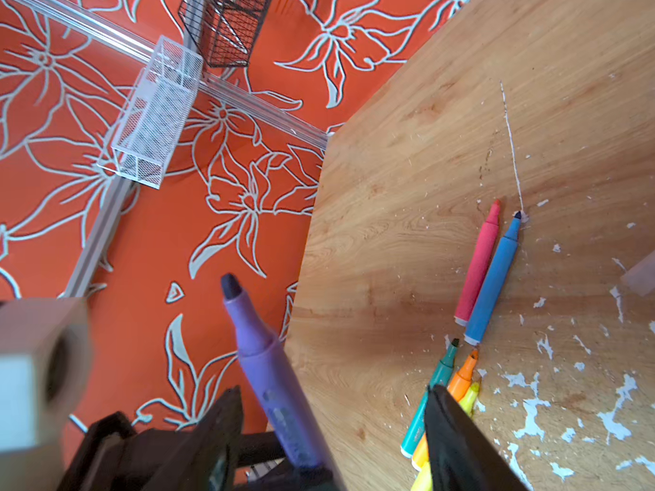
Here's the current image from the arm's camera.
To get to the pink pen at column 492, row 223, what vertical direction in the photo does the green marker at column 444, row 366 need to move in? up
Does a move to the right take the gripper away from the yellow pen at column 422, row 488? no
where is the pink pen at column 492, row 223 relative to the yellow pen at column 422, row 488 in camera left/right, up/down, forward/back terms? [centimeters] 7.6 cm to the right; 22.8 cm up; 2.4 cm forward
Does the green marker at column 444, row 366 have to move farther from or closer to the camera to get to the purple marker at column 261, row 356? closer
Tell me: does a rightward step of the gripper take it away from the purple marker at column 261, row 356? yes
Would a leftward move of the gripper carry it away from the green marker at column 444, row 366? yes
